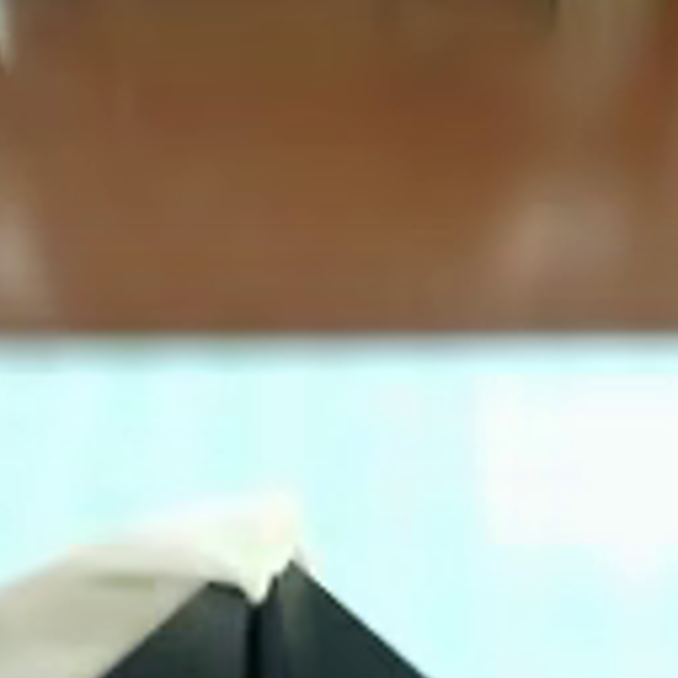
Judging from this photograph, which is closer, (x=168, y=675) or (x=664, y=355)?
(x=168, y=675)

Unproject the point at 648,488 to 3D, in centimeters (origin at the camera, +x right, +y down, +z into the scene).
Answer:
(20.3, 9.9, 82.4)

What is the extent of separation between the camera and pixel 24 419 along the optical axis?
0.861m

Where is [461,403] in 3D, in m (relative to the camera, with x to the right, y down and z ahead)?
(0.086, 0.045, 0.870)

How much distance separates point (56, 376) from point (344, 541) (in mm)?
253

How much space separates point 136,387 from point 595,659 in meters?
0.365

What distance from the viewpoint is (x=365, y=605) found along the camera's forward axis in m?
0.764

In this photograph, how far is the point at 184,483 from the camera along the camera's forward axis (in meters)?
0.824

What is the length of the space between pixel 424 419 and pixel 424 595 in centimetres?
13.9

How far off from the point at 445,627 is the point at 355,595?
0.059m

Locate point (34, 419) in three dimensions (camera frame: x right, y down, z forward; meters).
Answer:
(-0.217, 0.057, 0.861)

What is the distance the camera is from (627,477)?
83.0 cm

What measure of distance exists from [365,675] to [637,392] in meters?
0.759

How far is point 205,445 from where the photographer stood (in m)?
0.845

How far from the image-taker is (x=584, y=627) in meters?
0.756

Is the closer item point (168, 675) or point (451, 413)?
point (168, 675)

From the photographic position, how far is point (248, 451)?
0.842 meters

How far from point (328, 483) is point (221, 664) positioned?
0.677m

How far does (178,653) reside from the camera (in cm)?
15.1

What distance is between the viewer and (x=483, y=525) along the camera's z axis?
2.632 feet
